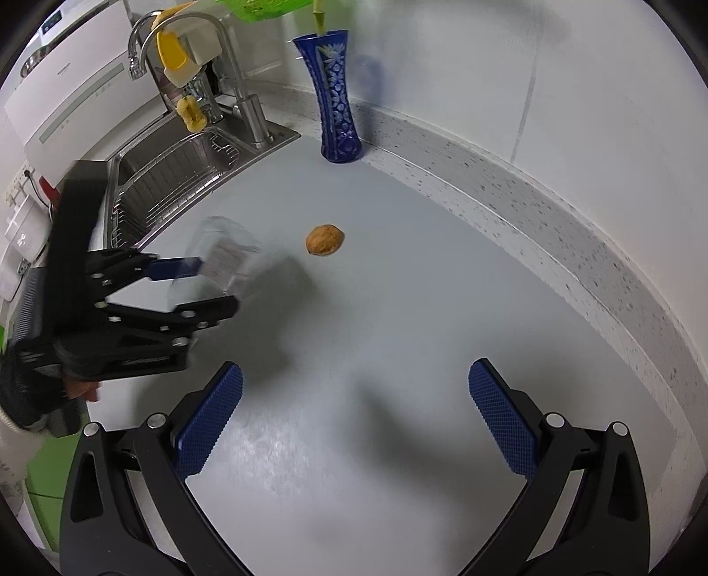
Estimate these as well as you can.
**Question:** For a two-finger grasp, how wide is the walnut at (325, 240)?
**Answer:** about 3.6 cm

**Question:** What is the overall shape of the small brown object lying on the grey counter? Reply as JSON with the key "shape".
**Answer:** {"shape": "roundish oval"}

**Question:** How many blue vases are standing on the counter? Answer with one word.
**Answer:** One

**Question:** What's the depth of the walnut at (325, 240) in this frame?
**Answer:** about 25.5 cm

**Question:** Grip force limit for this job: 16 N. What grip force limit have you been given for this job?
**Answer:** The grip force limit for this job is 16 N.

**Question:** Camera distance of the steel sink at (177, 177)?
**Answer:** about 54.5 cm

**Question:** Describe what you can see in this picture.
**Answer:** A grey kitchen counter with a walnut and a blue patterned vase on it, a steel sink with a tap at the upper left, and a second black gripper reaching in from the left holding something clear.

